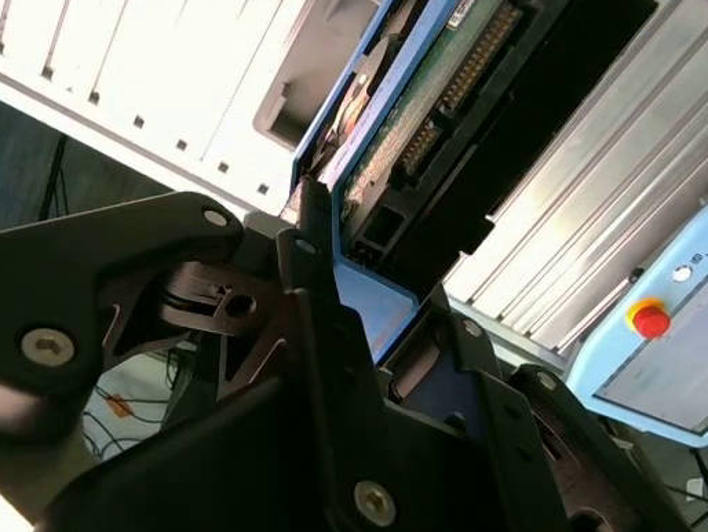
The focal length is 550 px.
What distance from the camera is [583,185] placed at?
0.506 m

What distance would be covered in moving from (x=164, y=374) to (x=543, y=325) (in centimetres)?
115.4

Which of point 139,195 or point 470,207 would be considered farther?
point 139,195

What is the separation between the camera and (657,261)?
0.507 meters

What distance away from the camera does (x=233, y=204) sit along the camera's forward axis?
1.629ft

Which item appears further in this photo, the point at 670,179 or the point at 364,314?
the point at 670,179

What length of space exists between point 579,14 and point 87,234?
0.340ft

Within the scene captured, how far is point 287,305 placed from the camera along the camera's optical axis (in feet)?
0.319

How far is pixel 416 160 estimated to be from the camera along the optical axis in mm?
129

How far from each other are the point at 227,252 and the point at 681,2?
46.9 centimetres

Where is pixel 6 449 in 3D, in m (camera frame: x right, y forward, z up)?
(-0.042, 0.063, -0.022)

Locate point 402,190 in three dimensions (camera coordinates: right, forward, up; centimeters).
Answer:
(1.2, 13.2, 1.8)

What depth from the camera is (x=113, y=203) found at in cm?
135.2

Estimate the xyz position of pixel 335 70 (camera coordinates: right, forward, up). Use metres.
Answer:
(-0.015, 0.435, 0.154)

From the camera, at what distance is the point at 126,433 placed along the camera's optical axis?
1572mm

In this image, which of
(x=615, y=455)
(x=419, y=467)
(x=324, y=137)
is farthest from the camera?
(x=324, y=137)

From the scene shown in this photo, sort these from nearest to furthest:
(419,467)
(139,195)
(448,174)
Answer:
(419,467) < (448,174) < (139,195)

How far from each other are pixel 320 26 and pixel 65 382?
40.6cm

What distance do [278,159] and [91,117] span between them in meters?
0.163

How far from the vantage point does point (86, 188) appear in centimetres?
132.7

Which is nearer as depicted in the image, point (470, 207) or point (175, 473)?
point (175, 473)

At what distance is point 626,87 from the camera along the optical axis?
1.519 feet
